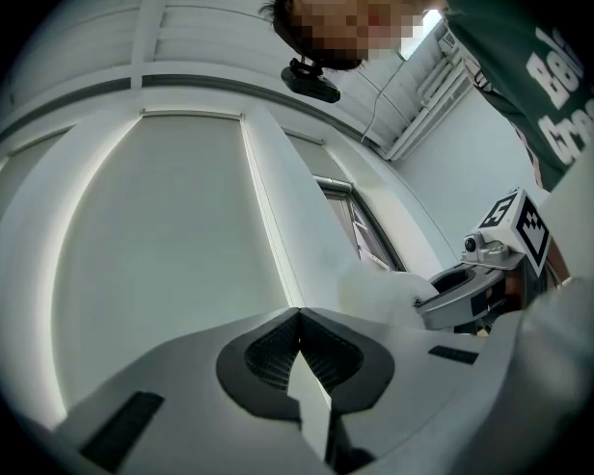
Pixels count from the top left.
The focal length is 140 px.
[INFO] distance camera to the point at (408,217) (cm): 81.7
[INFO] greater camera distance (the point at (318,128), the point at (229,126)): point at (318,128)
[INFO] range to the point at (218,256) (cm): 37.2
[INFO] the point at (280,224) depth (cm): 44.1
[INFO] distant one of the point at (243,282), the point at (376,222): point at (376,222)
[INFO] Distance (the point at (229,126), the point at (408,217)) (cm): 135.0
